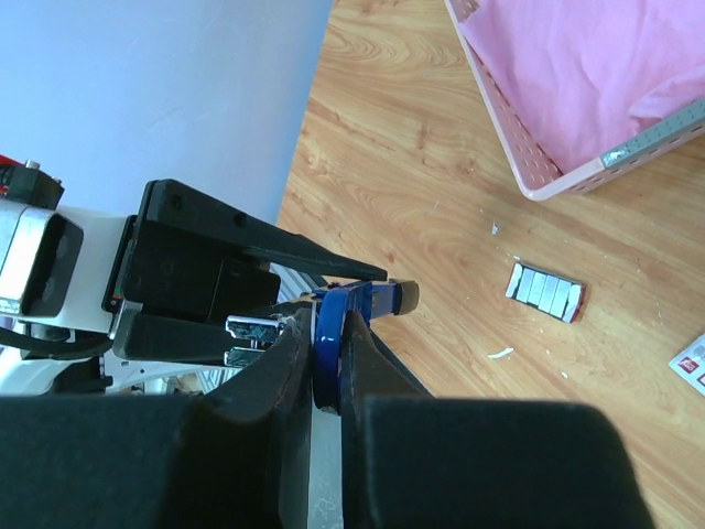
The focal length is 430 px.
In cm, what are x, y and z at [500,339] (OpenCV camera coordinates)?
(16.7, 8.6, 47.2)

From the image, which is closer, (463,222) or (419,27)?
(463,222)

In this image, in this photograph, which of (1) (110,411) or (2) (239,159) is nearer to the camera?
(1) (110,411)

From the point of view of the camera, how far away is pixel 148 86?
2.242 ft

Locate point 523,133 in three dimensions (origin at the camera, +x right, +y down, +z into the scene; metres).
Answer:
(0.161, -0.118, 0.394)

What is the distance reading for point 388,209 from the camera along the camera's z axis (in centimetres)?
62.1

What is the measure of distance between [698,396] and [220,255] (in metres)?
0.372

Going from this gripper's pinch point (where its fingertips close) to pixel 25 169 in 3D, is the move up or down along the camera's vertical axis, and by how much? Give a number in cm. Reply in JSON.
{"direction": "up", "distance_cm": 5.4}

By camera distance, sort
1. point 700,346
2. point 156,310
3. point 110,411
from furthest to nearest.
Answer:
point 700,346 → point 156,310 → point 110,411

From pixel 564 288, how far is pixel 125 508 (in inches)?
17.26

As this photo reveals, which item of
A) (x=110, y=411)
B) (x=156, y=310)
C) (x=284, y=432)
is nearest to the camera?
(x=110, y=411)

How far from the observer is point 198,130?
0.758 metres

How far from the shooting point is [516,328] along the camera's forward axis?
457 mm

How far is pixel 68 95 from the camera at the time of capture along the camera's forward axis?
0.636 m

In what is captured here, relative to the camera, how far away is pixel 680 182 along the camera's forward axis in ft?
1.116

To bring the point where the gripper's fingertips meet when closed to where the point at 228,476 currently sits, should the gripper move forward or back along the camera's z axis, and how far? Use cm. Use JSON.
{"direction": "back", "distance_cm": 10.7}

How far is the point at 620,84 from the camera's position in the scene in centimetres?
33.1

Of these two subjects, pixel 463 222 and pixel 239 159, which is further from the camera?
pixel 239 159

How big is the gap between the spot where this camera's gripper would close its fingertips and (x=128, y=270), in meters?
0.108

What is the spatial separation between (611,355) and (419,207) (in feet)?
0.935

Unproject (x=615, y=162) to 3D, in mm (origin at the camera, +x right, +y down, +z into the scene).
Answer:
(189, -70, 302)

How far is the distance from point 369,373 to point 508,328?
0.415m

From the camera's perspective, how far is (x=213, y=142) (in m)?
0.780

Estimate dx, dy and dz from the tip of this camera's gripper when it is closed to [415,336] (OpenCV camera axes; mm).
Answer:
(96, 81, 428)

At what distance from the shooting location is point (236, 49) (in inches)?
28.42

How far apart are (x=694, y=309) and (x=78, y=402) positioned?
41.9cm

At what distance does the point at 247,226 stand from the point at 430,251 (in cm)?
37.1
